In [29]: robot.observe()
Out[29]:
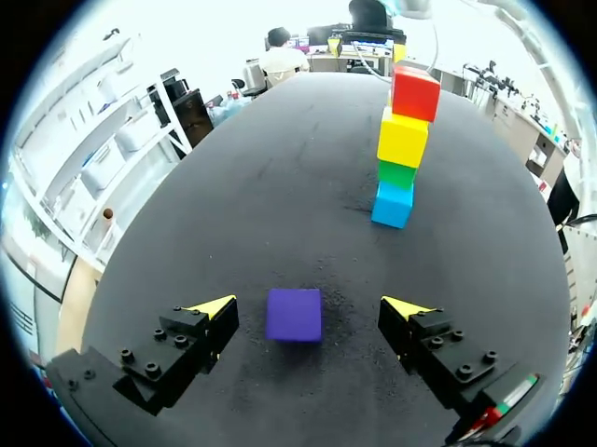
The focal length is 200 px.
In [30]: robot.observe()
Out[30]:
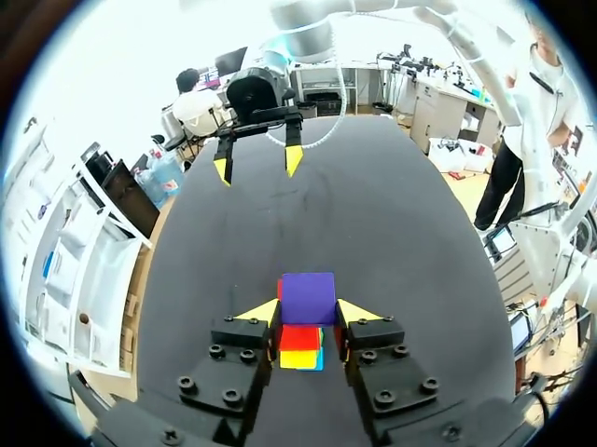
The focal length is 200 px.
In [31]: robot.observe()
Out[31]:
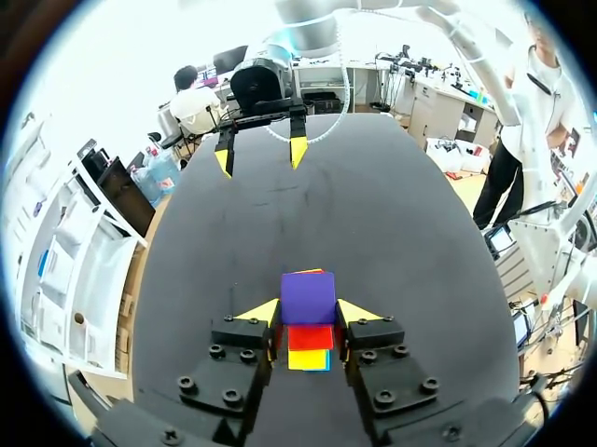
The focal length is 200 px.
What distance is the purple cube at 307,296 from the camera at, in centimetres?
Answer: 10.4 cm
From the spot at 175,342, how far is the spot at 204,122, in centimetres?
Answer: 198.2 cm
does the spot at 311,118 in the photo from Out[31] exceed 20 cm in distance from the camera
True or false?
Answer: true
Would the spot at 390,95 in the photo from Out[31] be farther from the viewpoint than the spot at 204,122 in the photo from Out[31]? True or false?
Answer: true
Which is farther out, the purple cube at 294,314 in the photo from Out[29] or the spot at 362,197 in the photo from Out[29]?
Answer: the spot at 362,197 in the photo from Out[29]
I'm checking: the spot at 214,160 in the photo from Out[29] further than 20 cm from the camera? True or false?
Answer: true
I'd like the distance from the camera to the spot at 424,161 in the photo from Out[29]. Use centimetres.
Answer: 21.3 cm
